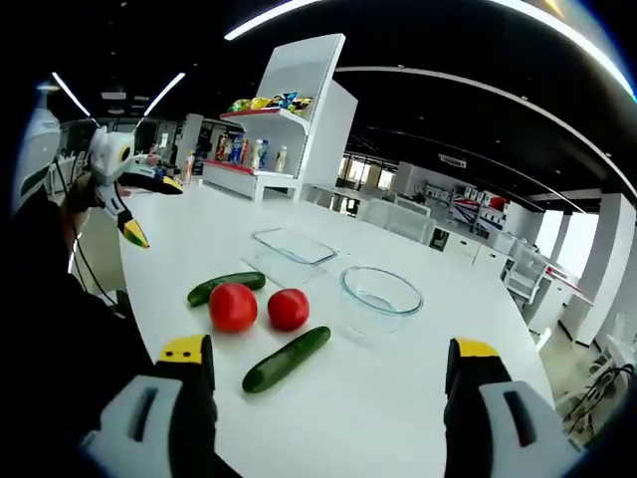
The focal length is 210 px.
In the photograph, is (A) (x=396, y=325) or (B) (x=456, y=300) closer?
(A) (x=396, y=325)

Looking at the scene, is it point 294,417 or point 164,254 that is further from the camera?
point 164,254

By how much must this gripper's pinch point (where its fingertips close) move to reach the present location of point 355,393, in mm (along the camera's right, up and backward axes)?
(20, -144, -89)

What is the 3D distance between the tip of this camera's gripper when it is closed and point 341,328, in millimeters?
235

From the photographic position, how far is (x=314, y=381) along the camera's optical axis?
22.4 cm

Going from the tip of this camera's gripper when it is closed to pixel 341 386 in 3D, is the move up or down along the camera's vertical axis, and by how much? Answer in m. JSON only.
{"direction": "down", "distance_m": 0.136}

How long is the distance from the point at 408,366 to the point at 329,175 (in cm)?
355.7

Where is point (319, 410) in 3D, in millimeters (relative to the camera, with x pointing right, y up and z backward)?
(-14, -198, -183)

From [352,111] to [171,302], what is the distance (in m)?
4.058

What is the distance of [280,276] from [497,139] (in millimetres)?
4615

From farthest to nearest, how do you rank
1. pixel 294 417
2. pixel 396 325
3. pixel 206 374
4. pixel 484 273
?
pixel 484 273 > pixel 396 325 > pixel 294 417 > pixel 206 374

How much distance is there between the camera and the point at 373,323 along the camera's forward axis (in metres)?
0.372

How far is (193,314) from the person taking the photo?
264 mm

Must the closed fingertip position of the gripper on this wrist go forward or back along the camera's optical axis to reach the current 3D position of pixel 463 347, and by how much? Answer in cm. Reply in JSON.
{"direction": "back", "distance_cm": 4.6}

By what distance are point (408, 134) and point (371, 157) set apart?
5.086ft

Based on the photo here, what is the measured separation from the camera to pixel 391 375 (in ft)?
0.831

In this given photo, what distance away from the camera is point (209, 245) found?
0.488 metres

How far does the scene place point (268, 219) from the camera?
830 millimetres

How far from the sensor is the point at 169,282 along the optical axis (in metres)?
0.305

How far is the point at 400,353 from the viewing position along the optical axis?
30.5cm

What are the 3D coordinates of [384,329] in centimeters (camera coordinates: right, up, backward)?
(9.9, -16.7, -35.9)

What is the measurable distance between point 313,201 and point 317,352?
10.260 ft

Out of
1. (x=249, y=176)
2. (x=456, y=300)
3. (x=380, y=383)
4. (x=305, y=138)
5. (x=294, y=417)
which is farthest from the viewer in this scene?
(x=305, y=138)

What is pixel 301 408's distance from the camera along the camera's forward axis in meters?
0.181

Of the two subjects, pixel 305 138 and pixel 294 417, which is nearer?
pixel 294 417

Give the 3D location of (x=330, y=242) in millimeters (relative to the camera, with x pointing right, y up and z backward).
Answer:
(-3, -10, -757)

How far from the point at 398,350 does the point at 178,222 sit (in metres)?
0.711
